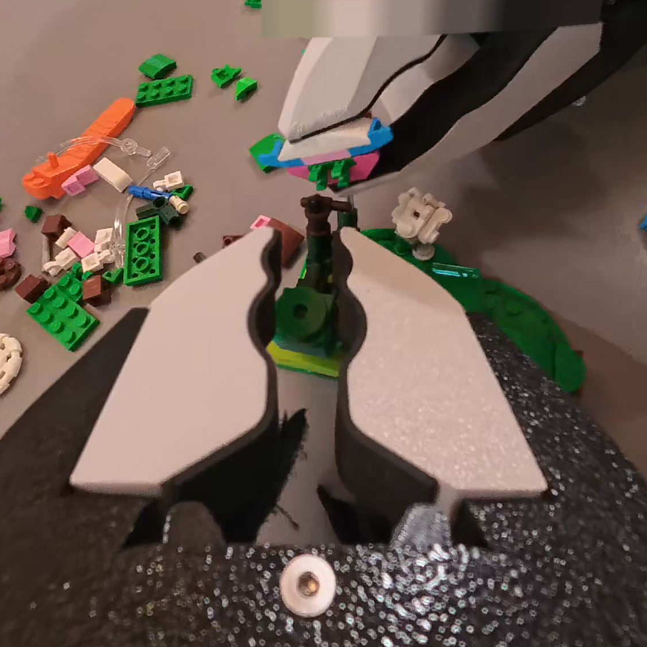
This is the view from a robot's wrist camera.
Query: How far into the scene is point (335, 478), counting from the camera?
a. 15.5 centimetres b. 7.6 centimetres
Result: a.
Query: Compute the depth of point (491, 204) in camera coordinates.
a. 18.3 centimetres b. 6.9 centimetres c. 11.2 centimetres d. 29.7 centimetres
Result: a.
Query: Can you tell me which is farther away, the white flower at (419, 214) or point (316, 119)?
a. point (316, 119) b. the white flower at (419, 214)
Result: b.
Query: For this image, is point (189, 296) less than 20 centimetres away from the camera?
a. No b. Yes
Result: b.
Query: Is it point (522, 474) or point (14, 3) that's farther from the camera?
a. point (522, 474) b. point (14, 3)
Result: b.
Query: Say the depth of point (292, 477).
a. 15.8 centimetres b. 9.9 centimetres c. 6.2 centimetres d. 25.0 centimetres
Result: a.
